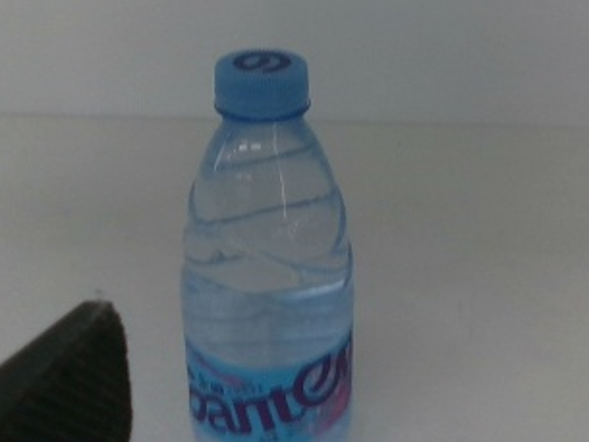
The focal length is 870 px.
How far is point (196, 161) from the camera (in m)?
0.602
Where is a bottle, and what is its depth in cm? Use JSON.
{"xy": [265, 240], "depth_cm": 31.0}
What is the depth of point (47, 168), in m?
0.579
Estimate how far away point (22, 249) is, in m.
0.488
